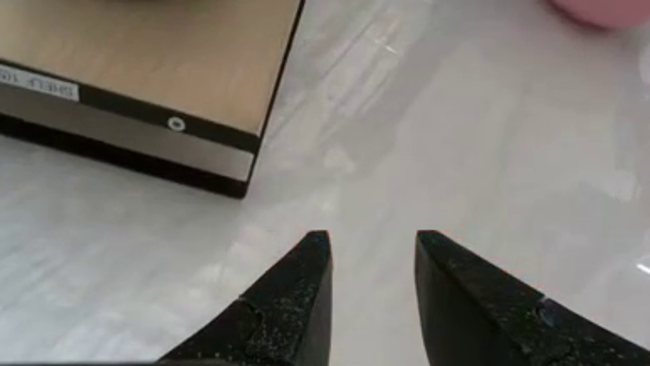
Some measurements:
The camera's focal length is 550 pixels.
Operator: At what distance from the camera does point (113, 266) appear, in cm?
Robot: Roughly 23.1 centimetres from the viewpoint.
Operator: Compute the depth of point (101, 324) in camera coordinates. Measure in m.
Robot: 0.215 metres from the camera.
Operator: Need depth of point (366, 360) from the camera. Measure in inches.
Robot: Around 9.5 inches.
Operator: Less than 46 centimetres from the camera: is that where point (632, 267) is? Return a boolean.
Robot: True
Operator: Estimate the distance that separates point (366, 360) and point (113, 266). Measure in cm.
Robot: They're about 11.6 centimetres apart.
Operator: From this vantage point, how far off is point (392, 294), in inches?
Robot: 10.5 inches or so.
